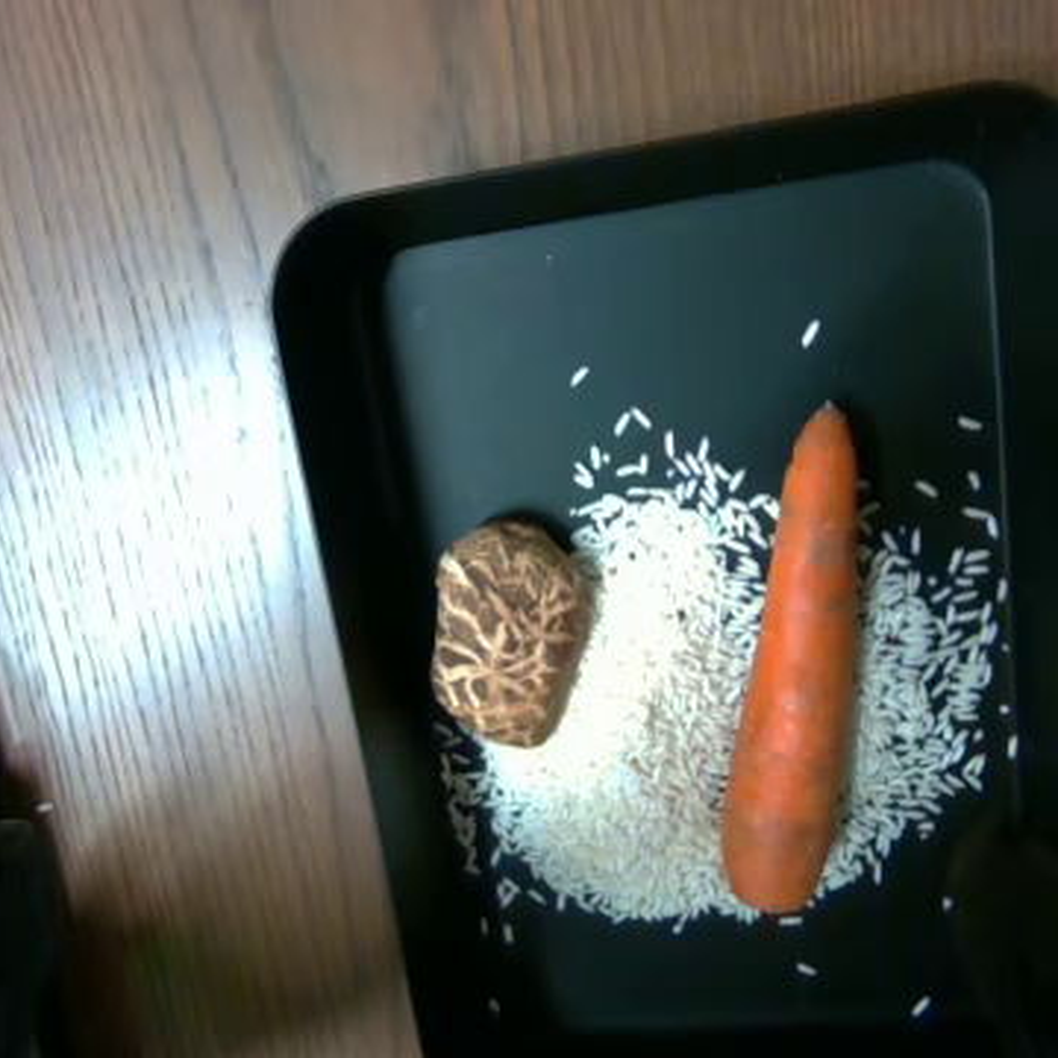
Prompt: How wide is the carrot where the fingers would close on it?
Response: 2.4 centimetres.

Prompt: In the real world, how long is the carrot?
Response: 13.7 centimetres.

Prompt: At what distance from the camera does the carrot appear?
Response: 25.0 centimetres.

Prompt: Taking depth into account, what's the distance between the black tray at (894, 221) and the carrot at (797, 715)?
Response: 12.8 centimetres.

